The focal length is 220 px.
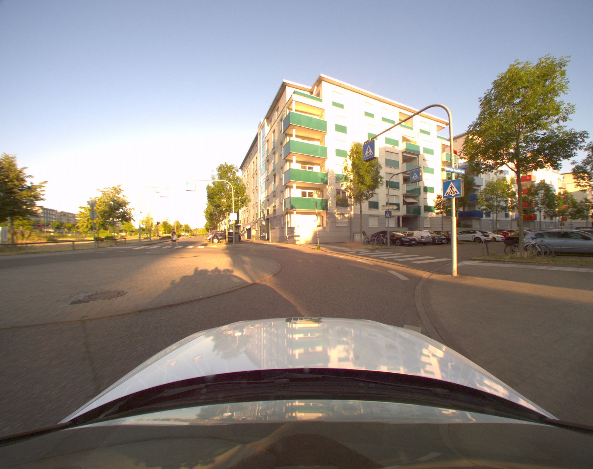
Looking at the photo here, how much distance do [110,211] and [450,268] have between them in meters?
31.5

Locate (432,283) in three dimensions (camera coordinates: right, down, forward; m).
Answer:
(4.00, 1.50, 6.73)

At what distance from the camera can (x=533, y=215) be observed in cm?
4785

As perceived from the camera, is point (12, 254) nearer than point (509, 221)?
Yes

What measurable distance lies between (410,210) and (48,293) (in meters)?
32.7

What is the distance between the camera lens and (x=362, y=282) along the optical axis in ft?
22.5

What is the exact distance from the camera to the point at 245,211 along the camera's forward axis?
4933 centimetres

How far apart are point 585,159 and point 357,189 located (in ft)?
63.0

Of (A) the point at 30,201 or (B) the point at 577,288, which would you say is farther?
(A) the point at 30,201

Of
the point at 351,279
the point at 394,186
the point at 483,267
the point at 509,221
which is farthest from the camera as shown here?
the point at 509,221

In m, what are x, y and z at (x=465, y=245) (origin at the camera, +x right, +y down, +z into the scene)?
(16.99, 1.27, 22.88)

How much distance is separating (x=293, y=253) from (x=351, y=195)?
964 cm

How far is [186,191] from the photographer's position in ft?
63.3

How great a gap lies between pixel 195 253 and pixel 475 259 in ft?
56.2

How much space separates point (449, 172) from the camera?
7597 mm

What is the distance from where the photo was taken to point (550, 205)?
36.4 metres

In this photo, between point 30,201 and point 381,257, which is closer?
point 381,257

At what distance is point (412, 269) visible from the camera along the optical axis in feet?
29.9

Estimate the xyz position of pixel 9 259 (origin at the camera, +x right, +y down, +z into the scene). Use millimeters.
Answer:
(-16744, 1504, 12781)

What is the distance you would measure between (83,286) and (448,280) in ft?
35.7

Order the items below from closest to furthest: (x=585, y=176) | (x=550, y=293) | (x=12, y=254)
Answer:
(x=550, y=293), (x=12, y=254), (x=585, y=176)

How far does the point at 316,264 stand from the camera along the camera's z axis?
34.7ft

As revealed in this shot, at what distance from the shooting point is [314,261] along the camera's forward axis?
11.5 meters
